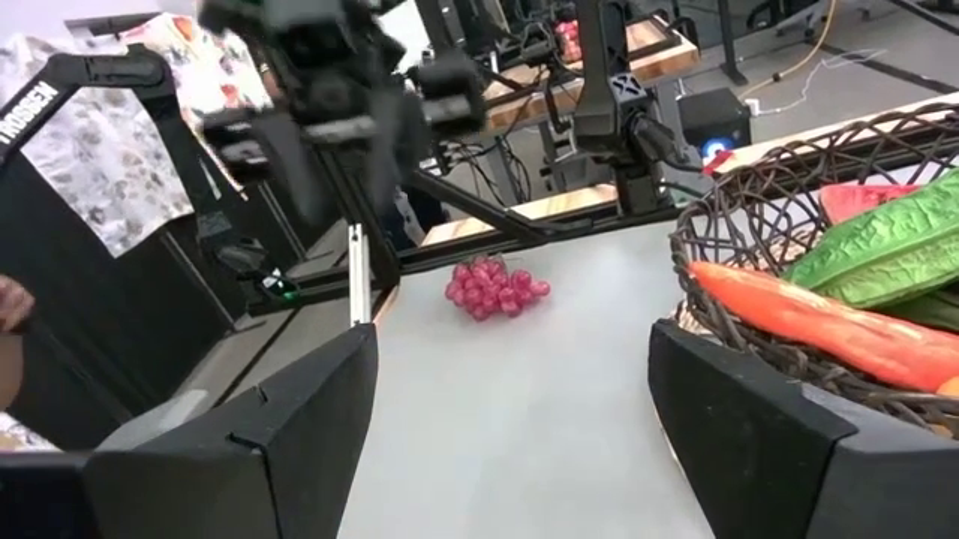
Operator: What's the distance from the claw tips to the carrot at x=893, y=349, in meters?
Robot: 0.240
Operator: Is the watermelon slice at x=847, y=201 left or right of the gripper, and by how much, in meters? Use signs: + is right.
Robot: 0.258
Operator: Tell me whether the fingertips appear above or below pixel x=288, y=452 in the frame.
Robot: above
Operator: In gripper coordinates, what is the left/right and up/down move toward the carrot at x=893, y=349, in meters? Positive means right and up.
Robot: (0.198, -0.069)
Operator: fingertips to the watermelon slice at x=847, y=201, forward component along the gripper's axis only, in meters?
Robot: 0.248
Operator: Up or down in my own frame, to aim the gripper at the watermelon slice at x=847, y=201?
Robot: down
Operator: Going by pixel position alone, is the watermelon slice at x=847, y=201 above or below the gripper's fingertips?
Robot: above
